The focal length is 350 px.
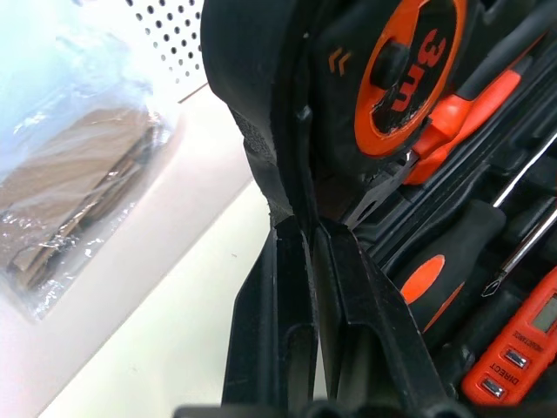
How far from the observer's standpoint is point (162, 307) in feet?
0.693

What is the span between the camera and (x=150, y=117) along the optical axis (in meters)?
0.311

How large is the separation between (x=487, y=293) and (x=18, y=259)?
0.318 meters

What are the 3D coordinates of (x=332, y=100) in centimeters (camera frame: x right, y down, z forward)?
(1.1, -2.2, 7.0)

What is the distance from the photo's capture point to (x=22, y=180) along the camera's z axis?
309 millimetres

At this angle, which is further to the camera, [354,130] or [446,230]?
[446,230]

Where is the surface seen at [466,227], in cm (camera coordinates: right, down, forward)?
(8.1, 0.8, 14.7)

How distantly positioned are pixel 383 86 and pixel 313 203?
3.1 cm

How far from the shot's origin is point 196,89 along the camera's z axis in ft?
1.305

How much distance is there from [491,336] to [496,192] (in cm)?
6.5

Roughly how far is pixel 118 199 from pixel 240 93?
24.8 centimetres

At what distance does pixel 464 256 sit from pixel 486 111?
65 mm

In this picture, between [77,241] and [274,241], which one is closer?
[274,241]

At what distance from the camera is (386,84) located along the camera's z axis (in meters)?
0.076

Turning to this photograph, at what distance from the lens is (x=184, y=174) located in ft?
0.914

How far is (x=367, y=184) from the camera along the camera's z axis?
0.114 metres

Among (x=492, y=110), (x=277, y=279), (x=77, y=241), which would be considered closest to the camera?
(x=277, y=279)

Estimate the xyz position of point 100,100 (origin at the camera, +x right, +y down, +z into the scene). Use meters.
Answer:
(-0.177, -0.109, 0.340)

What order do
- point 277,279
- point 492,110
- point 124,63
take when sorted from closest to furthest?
point 277,279, point 492,110, point 124,63

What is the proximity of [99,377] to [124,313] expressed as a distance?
0.121 feet

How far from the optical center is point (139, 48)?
0.359 m

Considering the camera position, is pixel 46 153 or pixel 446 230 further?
pixel 46 153

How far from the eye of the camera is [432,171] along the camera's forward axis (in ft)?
0.487
